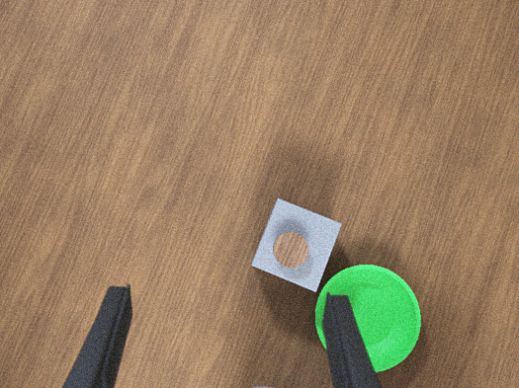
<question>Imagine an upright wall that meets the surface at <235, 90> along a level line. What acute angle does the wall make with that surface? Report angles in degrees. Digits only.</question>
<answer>90</answer>
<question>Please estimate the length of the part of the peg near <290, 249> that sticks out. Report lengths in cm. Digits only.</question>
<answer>1.1</answer>
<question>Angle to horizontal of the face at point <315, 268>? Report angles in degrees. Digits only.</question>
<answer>0</answer>
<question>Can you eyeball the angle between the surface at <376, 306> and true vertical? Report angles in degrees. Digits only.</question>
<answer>90</answer>
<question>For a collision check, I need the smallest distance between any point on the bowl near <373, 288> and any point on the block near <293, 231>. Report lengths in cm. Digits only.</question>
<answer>1.0</answer>
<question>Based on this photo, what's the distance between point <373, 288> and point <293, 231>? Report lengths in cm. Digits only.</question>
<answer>11.2</answer>
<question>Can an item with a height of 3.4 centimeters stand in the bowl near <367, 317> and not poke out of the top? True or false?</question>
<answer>False.</answer>
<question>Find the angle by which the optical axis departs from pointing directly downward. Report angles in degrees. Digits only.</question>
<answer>5</answer>
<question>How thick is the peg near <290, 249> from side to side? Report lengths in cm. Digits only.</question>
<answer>2.9</answer>
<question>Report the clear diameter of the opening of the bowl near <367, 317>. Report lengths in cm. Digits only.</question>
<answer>8.6</answer>
